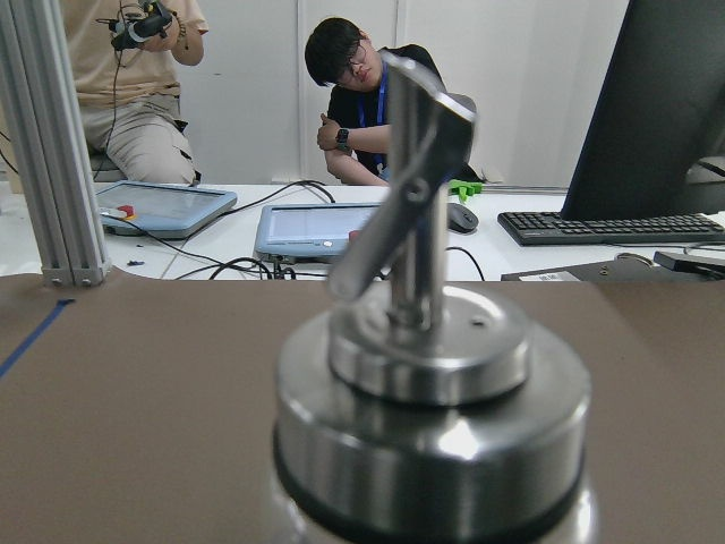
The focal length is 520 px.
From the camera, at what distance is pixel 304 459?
166mm

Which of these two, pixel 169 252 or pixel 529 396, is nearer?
pixel 529 396

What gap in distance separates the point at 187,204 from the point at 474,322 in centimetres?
98.1

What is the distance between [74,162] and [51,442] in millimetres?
283

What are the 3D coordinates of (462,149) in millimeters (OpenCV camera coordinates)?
(28, -34, 148)

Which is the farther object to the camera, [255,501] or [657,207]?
[657,207]

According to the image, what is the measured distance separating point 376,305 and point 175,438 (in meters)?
0.285

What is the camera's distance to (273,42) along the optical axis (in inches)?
88.02

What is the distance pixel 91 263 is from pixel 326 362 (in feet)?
1.624

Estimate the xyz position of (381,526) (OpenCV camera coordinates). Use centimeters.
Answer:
(0.5, 7.6, 15.6)

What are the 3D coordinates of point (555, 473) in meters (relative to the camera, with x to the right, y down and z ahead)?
(0.058, 0.061, 0.157)

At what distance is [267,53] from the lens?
2.252 metres

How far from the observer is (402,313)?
17.2 centimetres

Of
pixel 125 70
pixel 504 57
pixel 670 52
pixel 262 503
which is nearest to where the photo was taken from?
pixel 262 503

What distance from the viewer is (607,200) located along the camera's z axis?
72.4cm

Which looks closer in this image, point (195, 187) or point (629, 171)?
point (629, 171)

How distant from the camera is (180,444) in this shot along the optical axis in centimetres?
39.1

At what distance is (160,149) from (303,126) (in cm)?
111.1

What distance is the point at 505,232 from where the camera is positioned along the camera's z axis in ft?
3.409

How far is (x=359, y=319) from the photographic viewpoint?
177 mm

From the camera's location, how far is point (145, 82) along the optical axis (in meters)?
1.533

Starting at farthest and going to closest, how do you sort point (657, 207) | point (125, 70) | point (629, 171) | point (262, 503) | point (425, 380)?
point (125, 70) → point (657, 207) → point (629, 171) → point (262, 503) → point (425, 380)

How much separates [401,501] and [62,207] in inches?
20.88
